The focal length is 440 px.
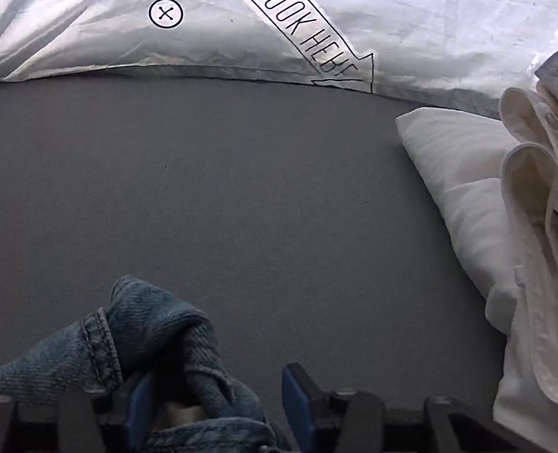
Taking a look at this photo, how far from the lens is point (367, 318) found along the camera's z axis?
0.213 m

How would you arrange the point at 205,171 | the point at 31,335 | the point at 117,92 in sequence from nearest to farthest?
the point at 31,335
the point at 205,171
the point at 117,92

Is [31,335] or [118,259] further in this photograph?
[118,259]

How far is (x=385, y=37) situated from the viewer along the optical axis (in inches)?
13.75

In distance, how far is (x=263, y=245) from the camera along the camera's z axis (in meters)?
0.236

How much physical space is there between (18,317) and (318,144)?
21.9 cm

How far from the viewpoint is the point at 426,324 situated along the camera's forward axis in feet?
0.702

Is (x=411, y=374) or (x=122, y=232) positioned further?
(x=122, y=232)

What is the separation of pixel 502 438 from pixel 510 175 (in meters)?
0.150

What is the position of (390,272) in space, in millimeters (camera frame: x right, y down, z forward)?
(61, 24, 233)

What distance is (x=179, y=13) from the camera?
338mm

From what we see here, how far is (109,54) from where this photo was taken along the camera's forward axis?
340 millimetres

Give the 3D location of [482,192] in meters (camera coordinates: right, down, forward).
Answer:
(0.114, -0.021, 0.226)

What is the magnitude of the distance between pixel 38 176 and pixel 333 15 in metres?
0.267

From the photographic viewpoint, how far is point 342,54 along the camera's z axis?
0.355m

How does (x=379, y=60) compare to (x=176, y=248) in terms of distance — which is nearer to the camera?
(x=176, y=248)

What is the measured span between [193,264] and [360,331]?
0.300 ft

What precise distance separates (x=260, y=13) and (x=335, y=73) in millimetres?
82

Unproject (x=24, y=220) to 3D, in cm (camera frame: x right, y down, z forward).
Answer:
(-15.2, -0.6, 23.1)

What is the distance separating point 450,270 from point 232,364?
0.136 metres

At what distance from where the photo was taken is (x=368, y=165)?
0.958 ft

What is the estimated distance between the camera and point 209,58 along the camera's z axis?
349 millimetres

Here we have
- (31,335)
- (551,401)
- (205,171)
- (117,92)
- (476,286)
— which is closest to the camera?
(551,401)
